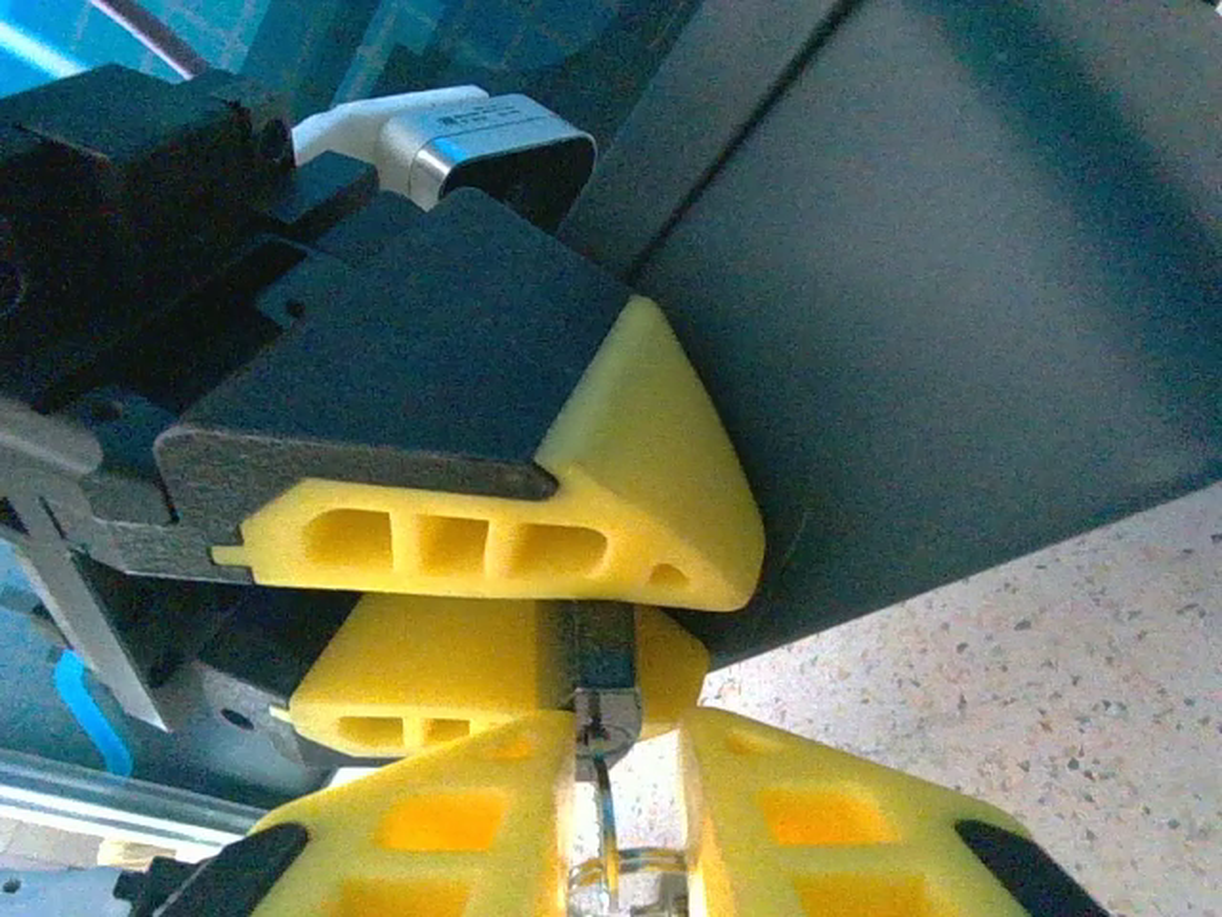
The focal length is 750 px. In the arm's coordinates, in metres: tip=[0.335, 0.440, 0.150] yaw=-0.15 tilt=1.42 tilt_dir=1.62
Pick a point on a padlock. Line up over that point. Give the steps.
Padlock: pixel (604, 660)
Where the gripper would land: (624, 743)
Error right in the picture ≈ 0.006 m, ignoring height (the point only appears left of the landing spot because of the viewpoint)
Error up in the picture ≈ 0.006 m
Picture right, in the arm's axes = (cos(yaw), sin(yaw)) = (cos(-0.15), sin(-0.15)) = (0.989, -0.149)
Picture up, in the arm's axes = (-sin(yaw), cos(yaw)) = (0.149, 0.989)
Move = error right × picture right + error up × picture up = 0.006 × (0.989, -0.149) + 0.006 × (0.149, 0.989) = (0.007, 0.005) m
New position = tip + move = (0.335, 0.440) + (0.007, 0.005) = (0.342, 0.445) m
Distance to move = √(0.007² + 0.005²) = 0.009 m
Lined up already (within 0.02 m)? 0.009 < 0.02, so yes
